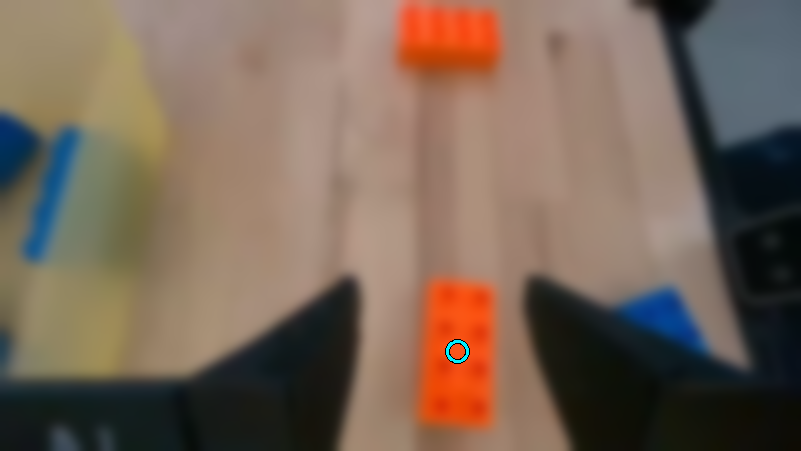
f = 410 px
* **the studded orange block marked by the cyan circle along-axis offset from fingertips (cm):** 5
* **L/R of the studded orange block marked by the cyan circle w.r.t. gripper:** right
